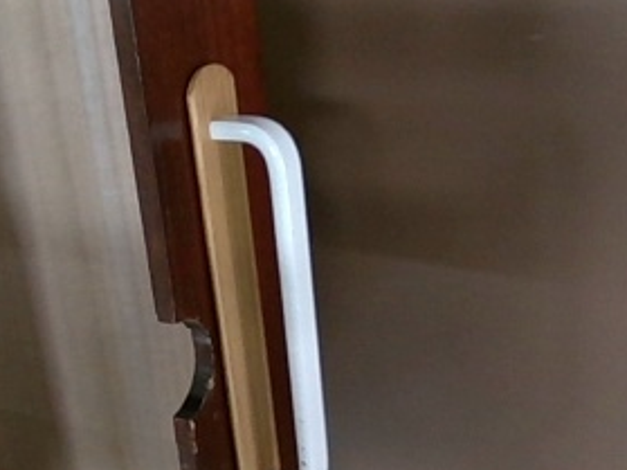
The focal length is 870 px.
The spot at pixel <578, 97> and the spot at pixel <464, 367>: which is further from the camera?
The spot at pixel <464, 367>
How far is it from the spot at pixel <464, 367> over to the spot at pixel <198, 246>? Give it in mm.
208 millimetres
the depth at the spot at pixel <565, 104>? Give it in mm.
406 millimetres
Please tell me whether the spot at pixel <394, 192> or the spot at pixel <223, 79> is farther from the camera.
The spot at pixel <394, 192>
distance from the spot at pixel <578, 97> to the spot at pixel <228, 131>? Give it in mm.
173 millimetres
